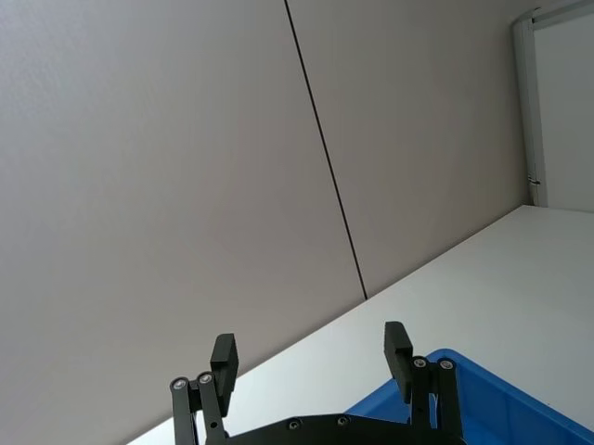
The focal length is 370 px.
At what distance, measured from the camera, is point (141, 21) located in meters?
0.403

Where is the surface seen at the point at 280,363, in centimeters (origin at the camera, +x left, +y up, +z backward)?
(2.5, -20.5, -50.9)

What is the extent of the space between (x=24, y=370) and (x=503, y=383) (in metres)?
0.479

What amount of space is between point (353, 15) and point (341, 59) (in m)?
0.067

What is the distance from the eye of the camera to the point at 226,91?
45.8 cm

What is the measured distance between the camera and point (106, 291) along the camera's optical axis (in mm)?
423

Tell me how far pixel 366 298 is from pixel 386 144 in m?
0.255

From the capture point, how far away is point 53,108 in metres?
0.376

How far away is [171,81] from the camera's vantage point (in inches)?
16.77

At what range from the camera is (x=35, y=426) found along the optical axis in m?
0.406

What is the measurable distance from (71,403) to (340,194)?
43.5 centimetres

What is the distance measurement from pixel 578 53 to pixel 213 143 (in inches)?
23.75

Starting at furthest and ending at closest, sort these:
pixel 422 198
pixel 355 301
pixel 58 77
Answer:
pixel 422 198 → pixel 355 301 → pixel 58 77

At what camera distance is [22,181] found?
372mm

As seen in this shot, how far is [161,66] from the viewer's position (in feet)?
1.373

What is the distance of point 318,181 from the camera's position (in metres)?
0.536

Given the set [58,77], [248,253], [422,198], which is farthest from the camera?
[422,198]

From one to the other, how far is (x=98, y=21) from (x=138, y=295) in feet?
1.011

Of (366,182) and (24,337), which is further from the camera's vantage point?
(366,182)

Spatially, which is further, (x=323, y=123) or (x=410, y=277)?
(x=410, y=277)

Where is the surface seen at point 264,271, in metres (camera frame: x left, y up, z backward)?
(0.047, -0.076, -0.515)

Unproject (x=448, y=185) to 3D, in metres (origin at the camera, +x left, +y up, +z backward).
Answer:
(-0.273, 0.056, -0.662)
